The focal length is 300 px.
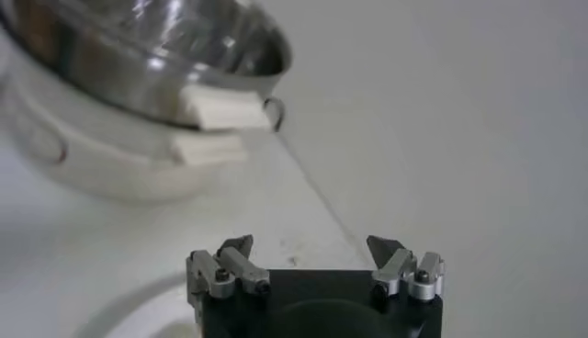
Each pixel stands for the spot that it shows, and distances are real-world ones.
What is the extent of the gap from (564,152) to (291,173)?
363 mm

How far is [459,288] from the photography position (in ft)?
1.449

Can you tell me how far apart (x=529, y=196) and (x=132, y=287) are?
1.503 feet

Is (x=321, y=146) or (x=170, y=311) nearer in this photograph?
(x=170, y=311)

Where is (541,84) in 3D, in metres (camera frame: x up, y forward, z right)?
(0.099, 0.343, 0.281)

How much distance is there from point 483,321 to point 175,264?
42.4 centimetres

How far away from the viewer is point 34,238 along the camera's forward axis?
0.923 feet

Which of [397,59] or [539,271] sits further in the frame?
[397,59]

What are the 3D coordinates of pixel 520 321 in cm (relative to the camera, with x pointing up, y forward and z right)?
(-19.6, 38.8, 29.0)

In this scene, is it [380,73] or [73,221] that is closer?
[73,221]

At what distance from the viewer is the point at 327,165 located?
0.591 m

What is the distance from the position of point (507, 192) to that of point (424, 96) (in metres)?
0.175

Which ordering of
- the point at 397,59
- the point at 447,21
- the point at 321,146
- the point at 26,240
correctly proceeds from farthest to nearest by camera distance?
1. the point at 321,146
2. the point at 397,59
3. the point at 447,21
4. the point at 26,240

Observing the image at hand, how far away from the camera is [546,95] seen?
0.339m

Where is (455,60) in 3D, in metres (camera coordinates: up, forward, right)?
(0.154, 0.417, 0.221)

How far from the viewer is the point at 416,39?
1.513 feet

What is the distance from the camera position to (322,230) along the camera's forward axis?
19.48 inches

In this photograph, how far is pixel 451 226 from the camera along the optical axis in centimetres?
43.7

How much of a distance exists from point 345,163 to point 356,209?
0.088 m

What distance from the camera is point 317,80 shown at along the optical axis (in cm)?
60.5

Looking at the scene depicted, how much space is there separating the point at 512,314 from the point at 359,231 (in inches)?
9.47

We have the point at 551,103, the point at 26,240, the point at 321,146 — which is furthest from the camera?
the point at 321,146

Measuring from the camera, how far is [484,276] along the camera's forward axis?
0.413m
